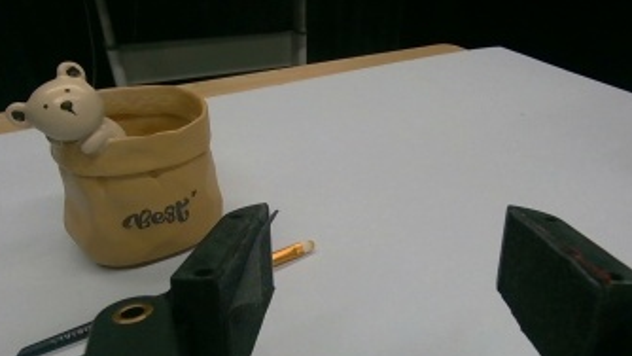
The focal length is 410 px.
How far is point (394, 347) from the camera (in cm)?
19.9
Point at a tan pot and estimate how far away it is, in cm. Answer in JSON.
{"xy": [140, 188], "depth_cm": 20.3}
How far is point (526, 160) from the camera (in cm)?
36.2
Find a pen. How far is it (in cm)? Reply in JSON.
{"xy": [292, 252], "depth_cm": 24.2}
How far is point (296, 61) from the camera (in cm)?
184.5
